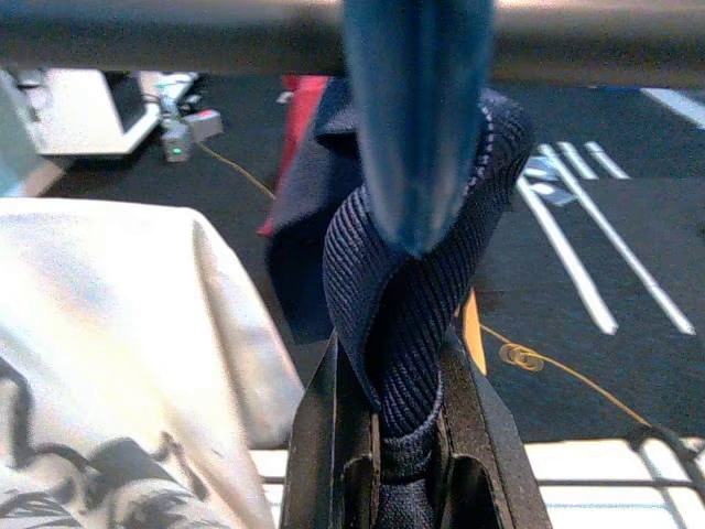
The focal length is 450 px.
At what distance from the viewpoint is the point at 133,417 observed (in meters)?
0.30

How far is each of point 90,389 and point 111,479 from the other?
0.237ft

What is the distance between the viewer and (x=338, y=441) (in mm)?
66

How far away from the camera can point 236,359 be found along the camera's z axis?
349mm

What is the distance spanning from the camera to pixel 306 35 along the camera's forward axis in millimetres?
68

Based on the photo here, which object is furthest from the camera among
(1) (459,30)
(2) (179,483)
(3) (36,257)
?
(2) (179,483)

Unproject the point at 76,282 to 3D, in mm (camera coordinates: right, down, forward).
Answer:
(-155, 14, 252)

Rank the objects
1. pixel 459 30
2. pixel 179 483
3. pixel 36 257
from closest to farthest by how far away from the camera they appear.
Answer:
pixel 459 30 → pixel 36 257 → pixel 179 483

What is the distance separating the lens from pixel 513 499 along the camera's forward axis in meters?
0.06

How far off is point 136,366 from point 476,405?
10.81 inches

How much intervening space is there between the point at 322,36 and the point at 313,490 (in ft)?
0.22

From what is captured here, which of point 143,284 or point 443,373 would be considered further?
point 143,284

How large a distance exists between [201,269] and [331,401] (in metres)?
0.25

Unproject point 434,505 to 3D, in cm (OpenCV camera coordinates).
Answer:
(1.3, 3.9, 7.0)

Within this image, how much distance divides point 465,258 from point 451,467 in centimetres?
3.1

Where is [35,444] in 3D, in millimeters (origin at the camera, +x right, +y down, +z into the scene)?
(-188, 112, 267)

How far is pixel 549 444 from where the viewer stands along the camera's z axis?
896 mm

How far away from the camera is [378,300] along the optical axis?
65 mm

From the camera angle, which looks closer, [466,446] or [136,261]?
[466,446]

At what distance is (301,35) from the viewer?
6.8 centimetres

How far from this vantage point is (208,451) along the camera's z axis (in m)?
0.35

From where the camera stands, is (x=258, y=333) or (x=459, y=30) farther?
(x=258, y=333)

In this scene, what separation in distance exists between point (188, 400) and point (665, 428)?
994 mm
